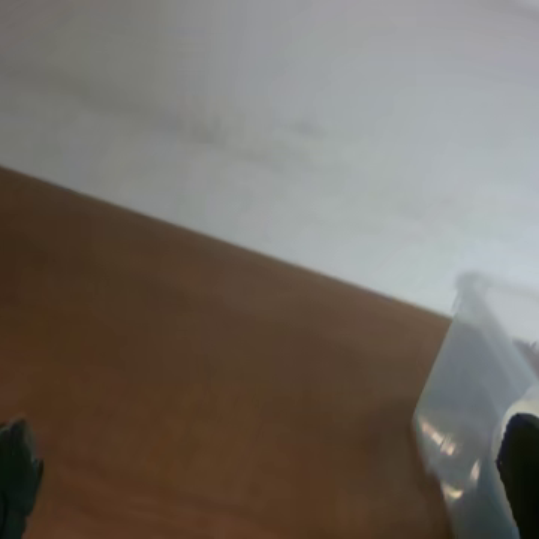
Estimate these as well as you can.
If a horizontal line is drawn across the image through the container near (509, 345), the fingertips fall below it.
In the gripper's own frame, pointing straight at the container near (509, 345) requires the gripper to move down.
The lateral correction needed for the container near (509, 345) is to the right.
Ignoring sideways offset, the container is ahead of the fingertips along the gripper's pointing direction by 18 centimetres.
